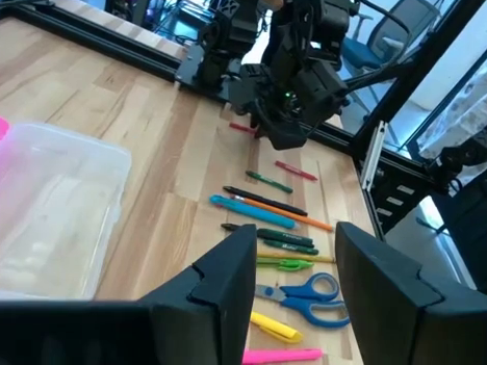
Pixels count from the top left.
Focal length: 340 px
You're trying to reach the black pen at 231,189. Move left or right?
Left
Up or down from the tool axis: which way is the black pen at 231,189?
Down
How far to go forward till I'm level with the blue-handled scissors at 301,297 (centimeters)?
About 25.3 centimeters
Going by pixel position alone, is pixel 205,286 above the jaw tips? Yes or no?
No
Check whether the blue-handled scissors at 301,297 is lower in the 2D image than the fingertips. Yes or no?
Yes
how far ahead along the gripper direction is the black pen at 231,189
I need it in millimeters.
About 383 millimeters
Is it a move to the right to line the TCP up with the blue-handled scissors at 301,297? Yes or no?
Yes
